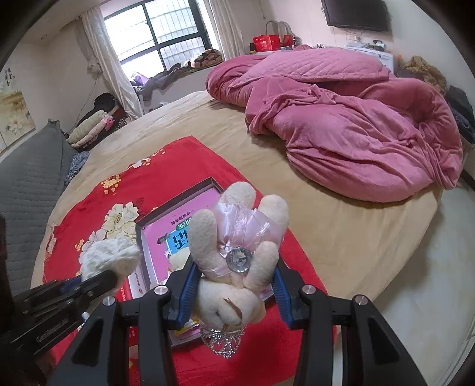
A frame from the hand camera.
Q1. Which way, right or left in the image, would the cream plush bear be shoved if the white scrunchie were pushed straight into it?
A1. Right

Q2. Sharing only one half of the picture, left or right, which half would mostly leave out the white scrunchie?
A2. Right

